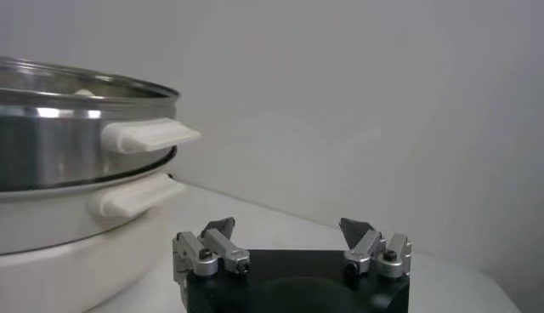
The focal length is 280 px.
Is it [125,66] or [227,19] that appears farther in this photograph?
[125,66]

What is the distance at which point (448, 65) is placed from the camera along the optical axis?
0.46 meters

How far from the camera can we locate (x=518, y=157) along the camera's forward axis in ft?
1.53

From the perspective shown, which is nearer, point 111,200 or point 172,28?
point 111,200

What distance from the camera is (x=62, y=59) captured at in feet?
2.15

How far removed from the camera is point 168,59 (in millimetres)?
589

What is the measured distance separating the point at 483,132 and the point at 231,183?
47.9 cm

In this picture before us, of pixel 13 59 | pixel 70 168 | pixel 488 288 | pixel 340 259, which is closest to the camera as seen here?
pixel 340 259

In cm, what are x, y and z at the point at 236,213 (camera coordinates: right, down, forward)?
(-7.5, 10.4, 55.4)

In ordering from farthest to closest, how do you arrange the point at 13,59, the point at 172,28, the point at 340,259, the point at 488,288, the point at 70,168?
the point at 172,28 > the point at 488,288 > the point at 13,59 > the point at 70,168 > the point at 340,259

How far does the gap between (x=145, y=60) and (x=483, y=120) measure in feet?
2.15

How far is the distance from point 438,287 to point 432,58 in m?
0.37

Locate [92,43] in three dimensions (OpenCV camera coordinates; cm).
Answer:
(-40.9, -25.9, 62.5)

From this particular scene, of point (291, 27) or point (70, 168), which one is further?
point (291, 27)

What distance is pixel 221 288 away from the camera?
132mm

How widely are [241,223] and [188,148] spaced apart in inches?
8.80

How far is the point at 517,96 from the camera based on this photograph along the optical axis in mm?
447

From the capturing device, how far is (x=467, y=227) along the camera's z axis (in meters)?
0.51

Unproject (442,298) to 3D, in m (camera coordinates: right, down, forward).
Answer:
(0.249, 0.206, 0.416)

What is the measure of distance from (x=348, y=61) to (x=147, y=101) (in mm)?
366

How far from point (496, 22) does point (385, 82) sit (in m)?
0.18

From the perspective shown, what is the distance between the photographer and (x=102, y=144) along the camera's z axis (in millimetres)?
229

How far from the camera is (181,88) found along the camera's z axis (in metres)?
0.60
